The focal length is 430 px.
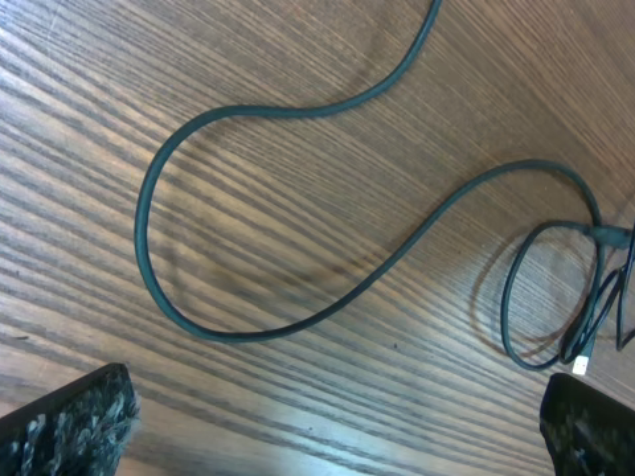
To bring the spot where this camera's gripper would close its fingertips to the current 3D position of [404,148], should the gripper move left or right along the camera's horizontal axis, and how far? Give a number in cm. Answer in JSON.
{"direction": "right", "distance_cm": 3.8}

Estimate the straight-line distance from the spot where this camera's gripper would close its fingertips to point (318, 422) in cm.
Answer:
15.1

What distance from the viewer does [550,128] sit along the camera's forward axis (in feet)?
0.810

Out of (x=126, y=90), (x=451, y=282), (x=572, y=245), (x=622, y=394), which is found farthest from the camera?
(x=622, y=394)

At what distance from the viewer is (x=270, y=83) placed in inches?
7.15

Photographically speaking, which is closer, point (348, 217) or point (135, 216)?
point (135, 216)

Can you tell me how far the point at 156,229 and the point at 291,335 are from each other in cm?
8.1

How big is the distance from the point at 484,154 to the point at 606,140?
4.09 inches

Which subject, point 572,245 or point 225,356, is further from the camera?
point 572,245

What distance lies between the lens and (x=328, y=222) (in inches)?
8.12

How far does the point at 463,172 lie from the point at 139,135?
6.30 inches

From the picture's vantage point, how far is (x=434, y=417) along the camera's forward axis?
0.865ft

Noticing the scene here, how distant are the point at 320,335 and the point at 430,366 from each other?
79 mm

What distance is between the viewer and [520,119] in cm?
23.6

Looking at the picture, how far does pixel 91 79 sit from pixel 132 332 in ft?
0.328

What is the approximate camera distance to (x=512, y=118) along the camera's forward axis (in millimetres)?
234

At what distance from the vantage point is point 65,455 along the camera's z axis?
0.077m

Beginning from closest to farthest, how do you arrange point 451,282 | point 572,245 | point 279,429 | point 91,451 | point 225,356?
point 91,451
point 225,356
point 279,429
point 451,282
point 572,245

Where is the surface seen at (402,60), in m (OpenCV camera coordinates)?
(0.040, -0.084, 0.201)

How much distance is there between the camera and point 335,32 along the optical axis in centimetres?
18.7

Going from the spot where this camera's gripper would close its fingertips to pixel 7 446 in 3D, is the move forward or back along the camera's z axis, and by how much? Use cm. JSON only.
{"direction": "back", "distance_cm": 3.2}

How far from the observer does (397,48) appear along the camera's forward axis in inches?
7.84

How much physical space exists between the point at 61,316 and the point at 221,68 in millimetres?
116

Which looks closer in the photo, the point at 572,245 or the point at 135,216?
the point at 135,216

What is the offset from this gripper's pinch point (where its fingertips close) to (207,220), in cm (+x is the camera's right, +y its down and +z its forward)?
(-5.1, -4.2, 9.0)

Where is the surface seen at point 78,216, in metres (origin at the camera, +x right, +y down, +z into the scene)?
(-0.090, -0.008, 0.167)

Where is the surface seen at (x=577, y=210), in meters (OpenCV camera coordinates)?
(0.171, -0.018, 0.271)
